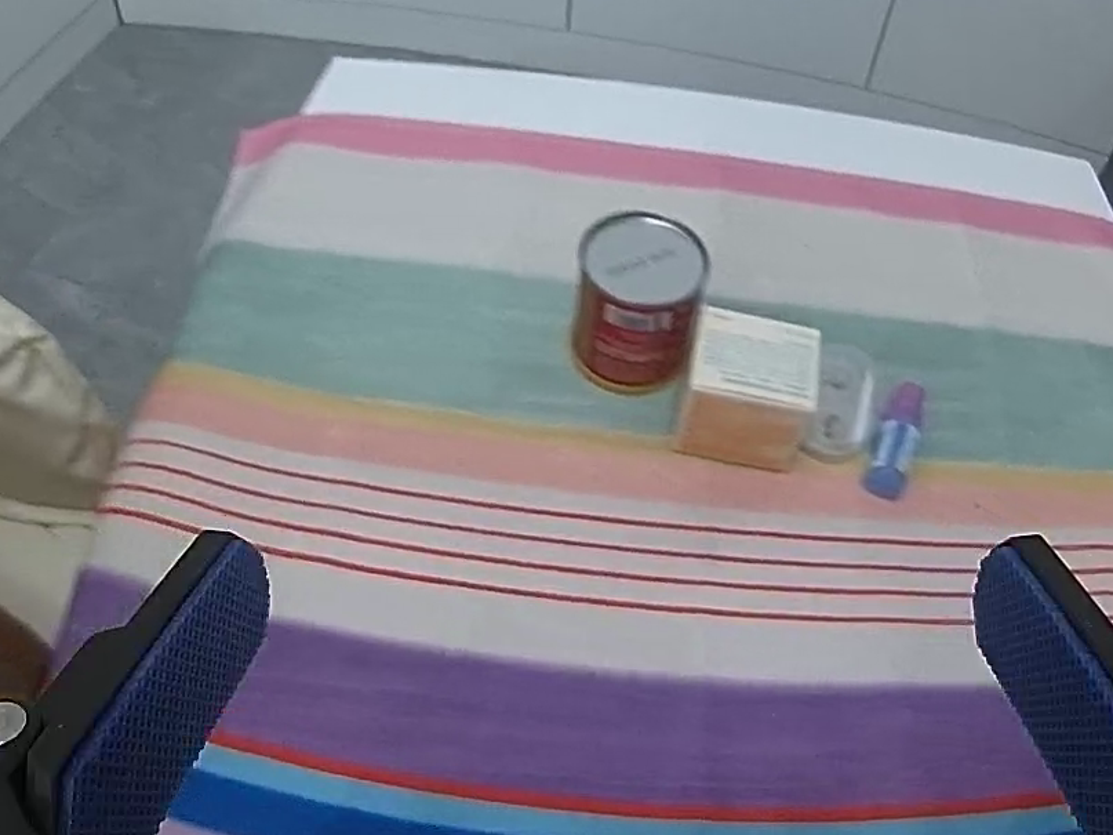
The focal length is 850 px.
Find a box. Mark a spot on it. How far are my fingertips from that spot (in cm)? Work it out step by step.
Where the fingertips would meet: pixel (617, 520), depth ≈ 13.1 cm
Box: pixel (749, 378), depth ≈ 33.2 cm
Forward = object depth - fingertip depth = 33.2 - 13.1 = 20.1 cm
Right of the fingertips ≈ 5.2 cm
Down from the fingertips ≈ -0.4 cm
Straight-line distance = √(forward² + right² + down²) = √(20.1² + 5.2² + (-0.4)²) = 20.8 cm
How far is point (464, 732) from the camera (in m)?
0.276
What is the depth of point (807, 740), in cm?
28.4
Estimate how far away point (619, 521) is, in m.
0.341
